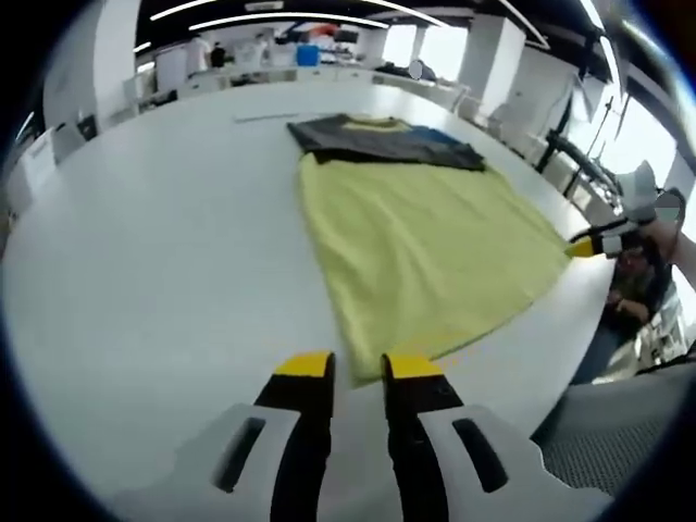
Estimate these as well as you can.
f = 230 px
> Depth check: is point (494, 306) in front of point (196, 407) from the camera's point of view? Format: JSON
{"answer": false}
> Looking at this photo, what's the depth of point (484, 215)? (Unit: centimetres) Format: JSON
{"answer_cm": 23.8}
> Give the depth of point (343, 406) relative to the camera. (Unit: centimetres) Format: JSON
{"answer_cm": 10.0}
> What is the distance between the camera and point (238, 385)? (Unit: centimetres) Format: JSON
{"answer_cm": 9.6}
